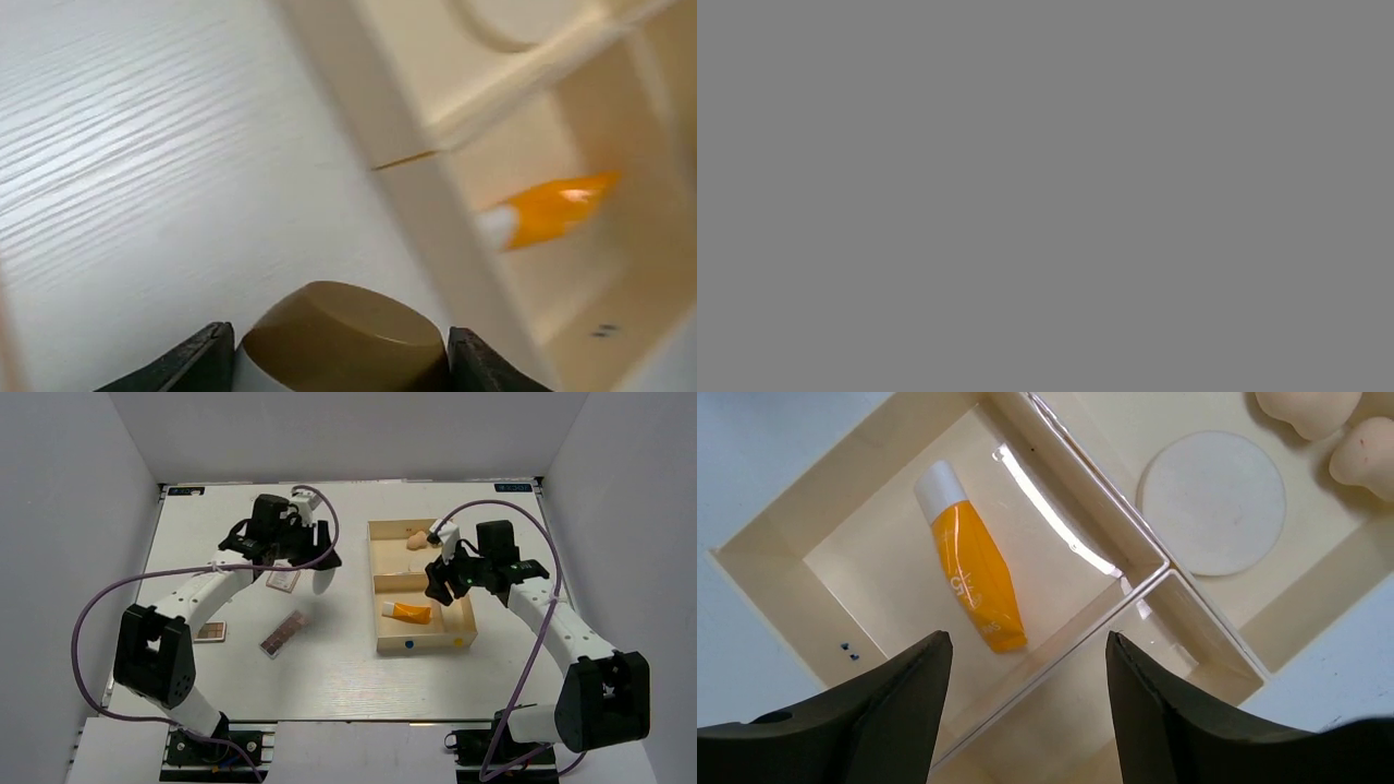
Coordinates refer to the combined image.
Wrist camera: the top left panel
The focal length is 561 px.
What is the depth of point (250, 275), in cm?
29.4
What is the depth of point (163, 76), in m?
0.272
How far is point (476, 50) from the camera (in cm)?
34.9
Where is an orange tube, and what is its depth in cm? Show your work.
Pixel: (550, 210)
Endpoints: (543, 183), (560, 237)
Apparent size = sqrt((560 - 543)**2 + (237 - 183)**2) = 57 px
True size ~ 3.6 cm
Depth = focal length * true size / apparent size = 561 * 3.6 / 57 = 35.4 cm
